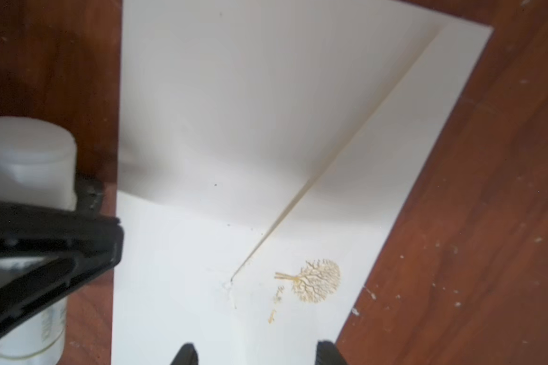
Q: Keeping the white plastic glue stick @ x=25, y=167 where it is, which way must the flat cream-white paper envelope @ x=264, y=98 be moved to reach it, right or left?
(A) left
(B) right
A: (A)
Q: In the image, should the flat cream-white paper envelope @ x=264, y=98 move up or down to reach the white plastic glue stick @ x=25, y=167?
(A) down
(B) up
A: (A)
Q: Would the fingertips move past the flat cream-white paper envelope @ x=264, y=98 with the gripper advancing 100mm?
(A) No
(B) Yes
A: (B)
